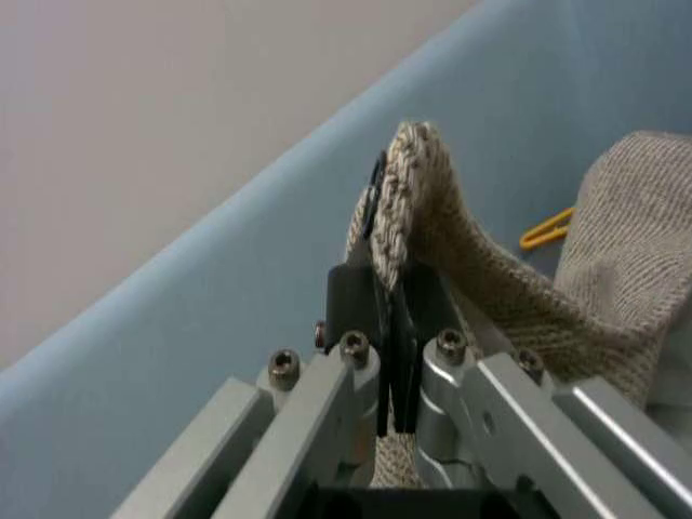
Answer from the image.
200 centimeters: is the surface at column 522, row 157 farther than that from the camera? no
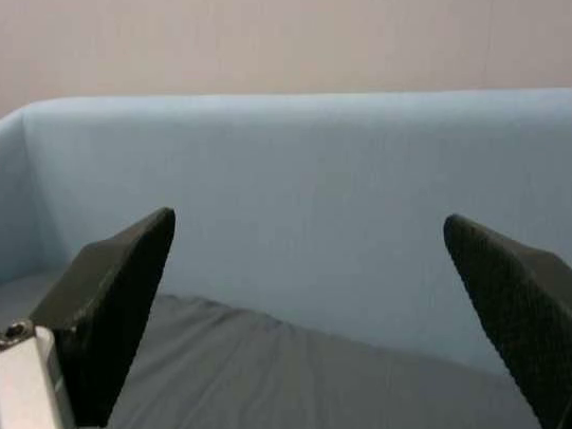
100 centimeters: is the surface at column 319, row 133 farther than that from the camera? no
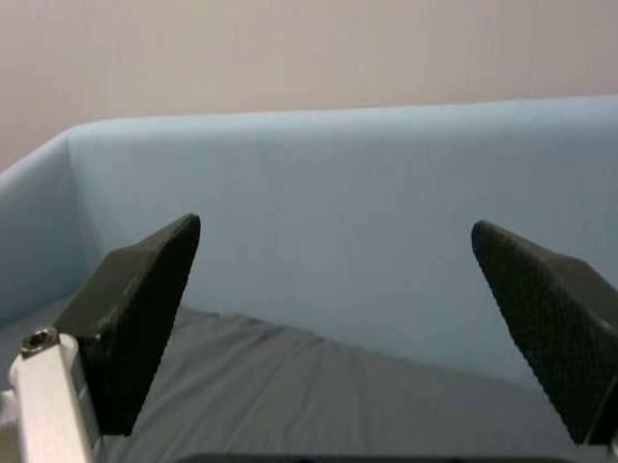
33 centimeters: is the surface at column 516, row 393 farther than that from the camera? yes
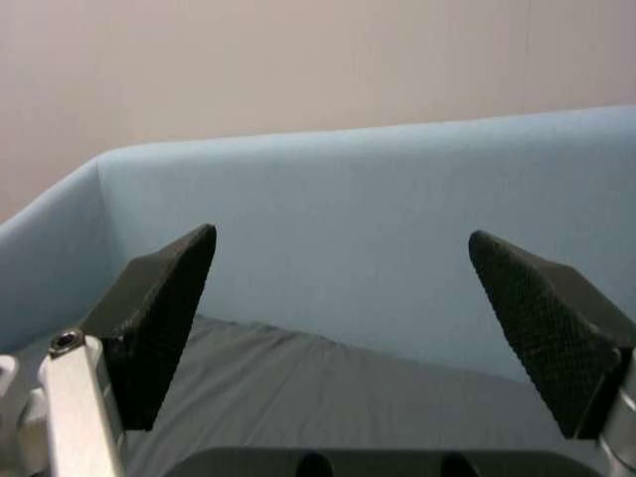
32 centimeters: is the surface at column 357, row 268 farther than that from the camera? yes
